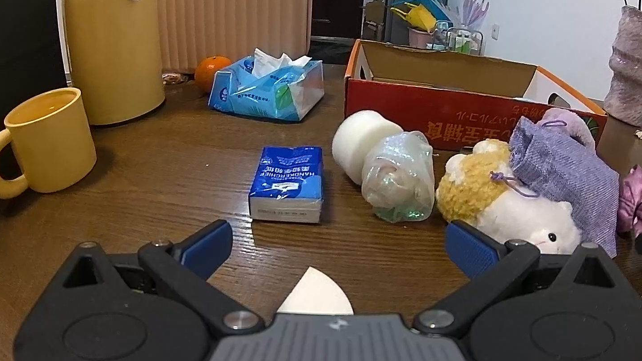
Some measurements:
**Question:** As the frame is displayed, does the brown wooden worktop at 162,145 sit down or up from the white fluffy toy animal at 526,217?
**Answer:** up

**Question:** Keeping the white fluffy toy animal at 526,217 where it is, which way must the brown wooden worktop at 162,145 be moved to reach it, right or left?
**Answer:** right

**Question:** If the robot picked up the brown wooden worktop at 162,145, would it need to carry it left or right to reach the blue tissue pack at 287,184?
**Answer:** right

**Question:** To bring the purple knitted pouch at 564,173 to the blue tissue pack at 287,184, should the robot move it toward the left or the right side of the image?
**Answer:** left

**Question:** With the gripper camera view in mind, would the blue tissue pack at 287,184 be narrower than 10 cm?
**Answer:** Yes.

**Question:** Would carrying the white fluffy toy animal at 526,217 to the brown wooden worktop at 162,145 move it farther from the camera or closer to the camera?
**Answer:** farther

